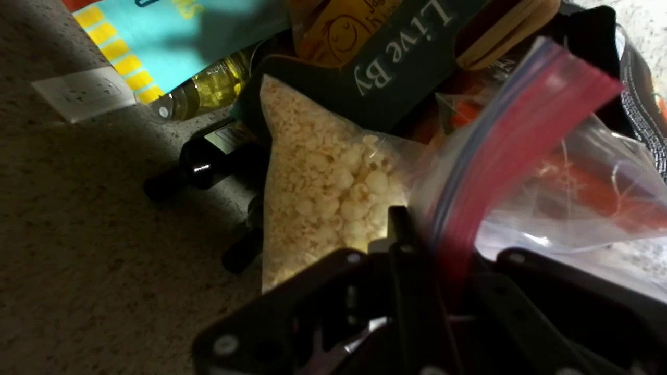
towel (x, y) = No towel visible.
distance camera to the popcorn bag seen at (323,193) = 9.5 in.
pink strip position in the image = (506,151)
